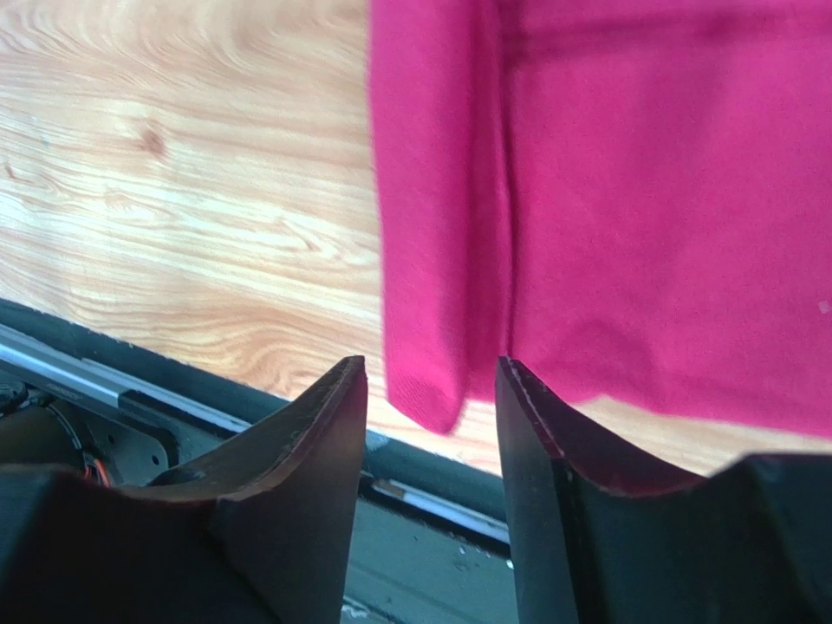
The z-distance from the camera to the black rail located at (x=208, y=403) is 31.4 cm.
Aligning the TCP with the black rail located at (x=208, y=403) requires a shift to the left.
